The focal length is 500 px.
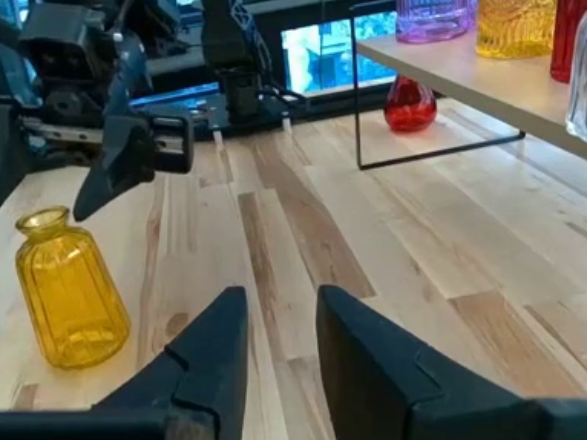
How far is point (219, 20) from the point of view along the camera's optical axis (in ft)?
2.217

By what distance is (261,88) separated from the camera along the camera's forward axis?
0.769 metres

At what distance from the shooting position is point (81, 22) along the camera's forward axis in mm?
325

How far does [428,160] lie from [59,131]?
41.4 centimetres

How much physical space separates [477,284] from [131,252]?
1.034ft

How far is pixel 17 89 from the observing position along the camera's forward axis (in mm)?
701

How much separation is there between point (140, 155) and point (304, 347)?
0.593 feet

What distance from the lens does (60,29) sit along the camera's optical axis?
0.320 meters

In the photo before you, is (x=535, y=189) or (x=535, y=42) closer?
(x=535, y=42)

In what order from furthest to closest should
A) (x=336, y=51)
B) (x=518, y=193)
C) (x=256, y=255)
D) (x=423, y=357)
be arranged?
1. (x=336, y=51)
2. (x=518, y=193)
3. (x=256, y=255)
4. (x=423, y=357)

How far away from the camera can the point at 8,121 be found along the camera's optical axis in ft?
1.095

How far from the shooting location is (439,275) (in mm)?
405

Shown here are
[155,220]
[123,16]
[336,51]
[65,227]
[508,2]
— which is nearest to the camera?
[65,227]

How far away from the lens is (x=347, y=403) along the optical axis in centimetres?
8.5

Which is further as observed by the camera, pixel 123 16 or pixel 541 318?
pixel 123 16

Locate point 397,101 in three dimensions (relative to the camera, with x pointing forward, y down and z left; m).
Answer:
(0.691, -0.158, -0.137)

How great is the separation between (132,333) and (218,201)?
0.741 ft

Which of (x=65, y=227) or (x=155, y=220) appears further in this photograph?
(x=155, y=220)

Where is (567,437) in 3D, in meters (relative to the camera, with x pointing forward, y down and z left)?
(0.038, 0.016, -0.020)

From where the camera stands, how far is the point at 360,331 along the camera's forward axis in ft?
0.272

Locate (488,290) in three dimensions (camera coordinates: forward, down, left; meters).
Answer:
(0.382, 0.052, -0.140)

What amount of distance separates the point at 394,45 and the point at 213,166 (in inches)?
11.31

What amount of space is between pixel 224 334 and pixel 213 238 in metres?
0.422
